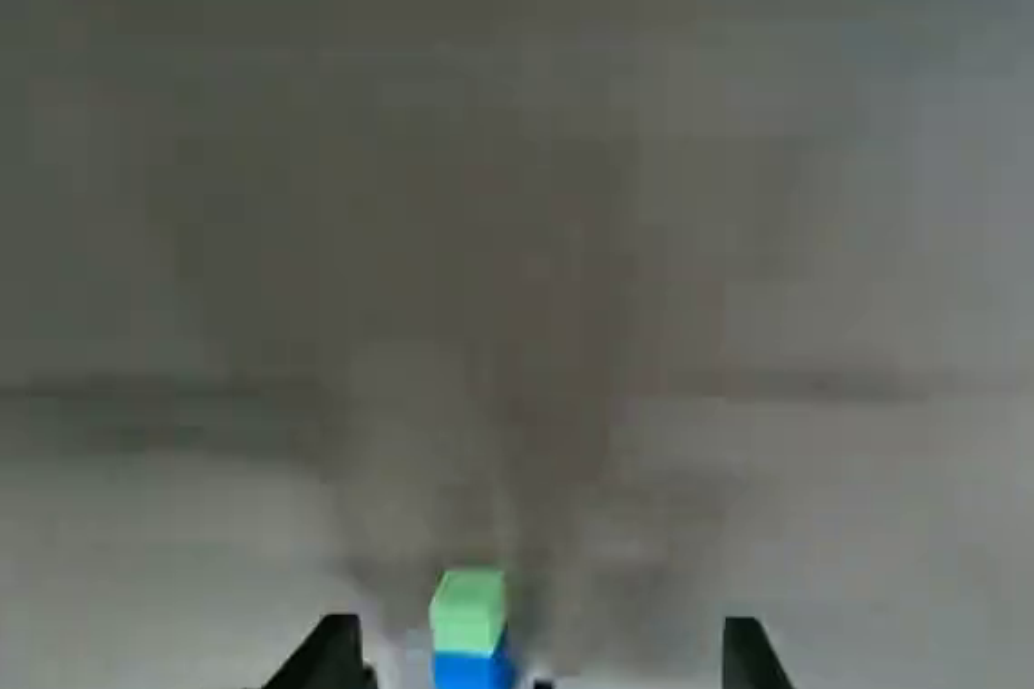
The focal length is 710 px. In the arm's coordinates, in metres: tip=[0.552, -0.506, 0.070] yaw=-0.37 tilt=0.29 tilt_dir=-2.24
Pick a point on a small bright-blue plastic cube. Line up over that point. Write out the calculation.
Small bright-blue plastic cube: at (474, 686)
Going straight down, the gripper lands at: (582, 469)
Gap right in the image ≈ -0.034 m
Gap up in the image ≈ -0.072 m
Image right, in the arm's axes = (cos(yaw), sin(yaw)) = (cos(-0.37), sin(-0.37)) = (0.932, -0.362)
Image up, in the arm's axes = (-sin(yaw), cos(yaw)) = (0.362, 0.932)
Move = gap right · image right + gap up · image up = -0.034 · (0.932, -0.362) + (-0.072) · (0.362, 0.932) = (-0.058, -0.055) m
Target = tip + move = (0.552, -0.506) + (-0.058, -0.055) = (0.494, -0.561) m
Length of the move = √((-0.058)² + (-0.055)²) = 0.080 m
Lined up to begin with (within 0.02 m)? 0.080 ≥ 0.02, so no
